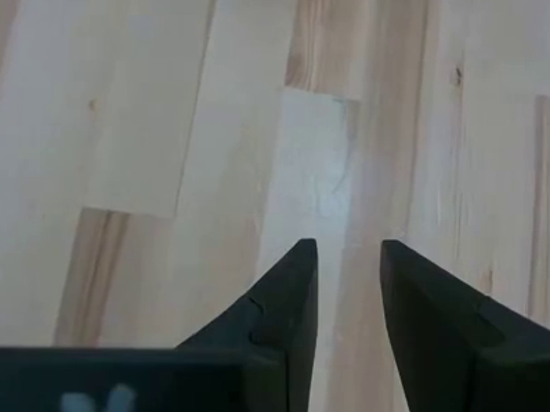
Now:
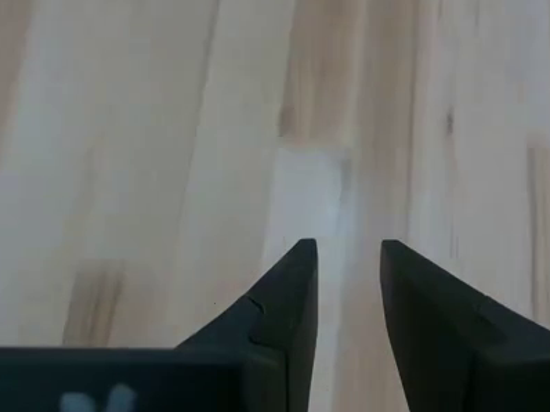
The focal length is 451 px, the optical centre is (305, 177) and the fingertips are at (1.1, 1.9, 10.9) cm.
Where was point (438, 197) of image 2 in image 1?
[444, 153]
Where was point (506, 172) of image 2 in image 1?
[513, 126]
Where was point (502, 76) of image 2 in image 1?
[515, 28]
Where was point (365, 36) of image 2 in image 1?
out of view
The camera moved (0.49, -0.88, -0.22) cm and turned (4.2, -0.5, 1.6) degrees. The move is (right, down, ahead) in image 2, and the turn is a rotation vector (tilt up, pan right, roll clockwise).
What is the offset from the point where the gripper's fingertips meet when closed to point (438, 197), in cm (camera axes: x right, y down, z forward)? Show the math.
Match in image 1: (444, 153)
Lens distortion: small
Without the rotation = (444, 153) rotated by (-4.2, 0.5, -1.6) degrees = (448, 182)
Parallax in y = 182 - 197 = -15 px
Pixels from centre = 182 - 177 = 5 px
Depth = (focal length × move down - pixels from centre × move ahead) / parallax = (451 × (-0.88) - 5 × (-0.22)) / (-15) = (-396.88 - (-1.1)) / (-15) = -395.78 / (-15) = 26.4 cm
Right of the camera = (x - centre x) × depth / focal length = (438 - 305) × 26.4 / 451 = 7.8 cm
Down from the camera = (y - centre y) × depth / focal length = (197 - 177) × 26.4 / 451 = 1.2 cm
Offset = (right, down, depth) - fingertips = (7.8, 1.2, 26.4) - (1.1, 1.9, 10.9) = (6.7, -0.7, 15.5) cm
Would closing now pinch that exact spot? no
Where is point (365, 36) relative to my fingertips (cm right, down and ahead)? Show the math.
Match in image 1: out of view, so can't triangulate
Depth by eye ≈ 27.4 cm
Right of the camera = (x - centre x) × depth / focal length = (365 - 305) × 27.4 / 451 = 3.6 cm
Down from the camera = (y - centre y) × depth / focal length = (36 - 177) × 27.4 / 451 = -8.6 cm
Offset = (right, down, depth) - fingertips = (3.6, -8.6, 27.4) - (1.1, 1.9, 10.9) = (2.5, -10.5, 16.5) cm
Would closing now pinch that exact spot? no
